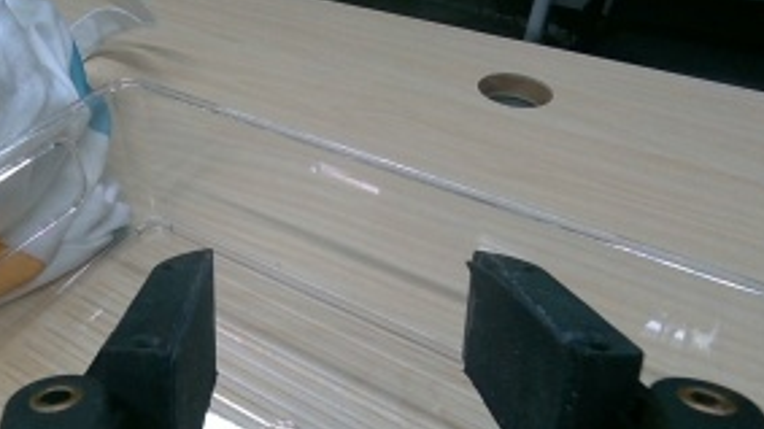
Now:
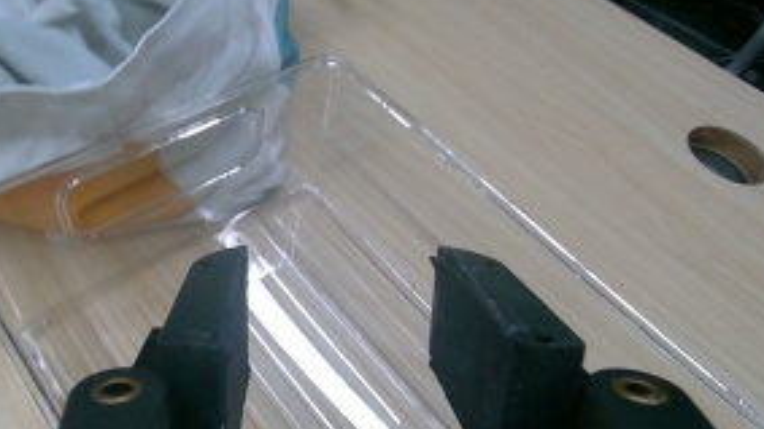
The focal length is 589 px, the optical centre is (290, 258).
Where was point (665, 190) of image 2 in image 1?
[474, 129]
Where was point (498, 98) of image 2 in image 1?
[309, 103]
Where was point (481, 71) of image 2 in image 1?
[289, 87]
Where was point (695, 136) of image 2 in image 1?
[484, 85]
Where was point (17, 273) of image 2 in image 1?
out of view
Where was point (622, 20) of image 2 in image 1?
[394, 20]
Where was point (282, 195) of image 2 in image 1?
[131, 233]
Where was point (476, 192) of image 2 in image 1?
[314, 178]
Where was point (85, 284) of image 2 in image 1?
out of view
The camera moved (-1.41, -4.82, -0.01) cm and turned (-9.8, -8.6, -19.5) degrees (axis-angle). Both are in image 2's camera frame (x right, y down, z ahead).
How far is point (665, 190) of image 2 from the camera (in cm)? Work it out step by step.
In image 1: (474, 129)
Lens distortion: small
With the camera's turn undone = (474, 129) rotated by (9.8, 8.6, 19.5) degrees = (642, 102)
Disparity in y = 102 - 190 = -88 px
Pixels from centre = 102 - 258 = -156 px
Depth = (focal length × move down - pixels from centre × move ahead) / disparity = (589 × (-4.82) - (-156) × (-0.01)) / (-88) = (-2838.98 - 1.56) / (-88) = -2840.54 / (-88) = 32.3 cm
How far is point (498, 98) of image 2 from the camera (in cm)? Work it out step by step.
In image 1: (309, 103)
Lens distortion: small
With the camera's turn undone = (309, 103) rotated by (9.8, 8.6, 19.5) degrees = (475, 18)
Disparity in y = 18 - 98 = -80 px
Pixels from centre = 18 - 258 = -240 px
Depth = (focal length × move down - pixels from centre × move ahead) / disparity = (589 × (-4.82) - (-240) × (-0.01)) / (-80) = (-2838.98 - 2.4) / (-80) = -2841.38 / (-80) = 35.5 cm
